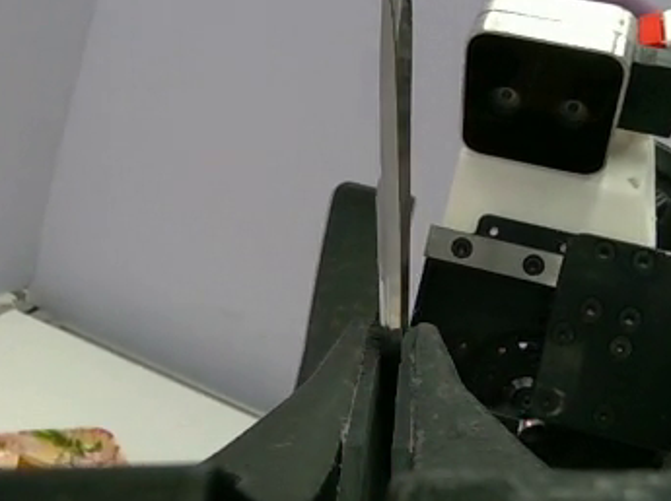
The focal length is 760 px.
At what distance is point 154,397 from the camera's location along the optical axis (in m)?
0.847

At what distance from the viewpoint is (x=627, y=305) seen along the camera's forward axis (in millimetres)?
192

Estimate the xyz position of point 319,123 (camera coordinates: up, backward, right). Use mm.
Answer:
(138, -833, -15)

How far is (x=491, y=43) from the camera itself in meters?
0.198

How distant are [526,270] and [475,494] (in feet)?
0.594

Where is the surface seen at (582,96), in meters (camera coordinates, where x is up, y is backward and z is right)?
(0.041, -0.198, 0.066)

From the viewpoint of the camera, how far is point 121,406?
812mm

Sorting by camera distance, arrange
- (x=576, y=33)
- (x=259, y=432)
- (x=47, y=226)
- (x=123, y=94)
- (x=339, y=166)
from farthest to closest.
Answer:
(x=47, y=226) → (x=123, y=94) → (x=339, y=166) → (x=576, y=33) → (x=259, y=432)

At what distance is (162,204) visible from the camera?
917 millimetres

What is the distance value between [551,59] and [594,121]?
22 mm

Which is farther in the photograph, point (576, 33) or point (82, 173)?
point (82, 173)

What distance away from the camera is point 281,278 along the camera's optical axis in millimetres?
890

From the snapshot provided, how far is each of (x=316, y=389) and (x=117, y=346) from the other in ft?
2.828

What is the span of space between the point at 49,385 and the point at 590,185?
28.21 inches

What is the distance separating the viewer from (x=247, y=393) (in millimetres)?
934

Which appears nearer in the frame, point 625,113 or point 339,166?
point 625,113

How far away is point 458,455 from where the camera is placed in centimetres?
8.1
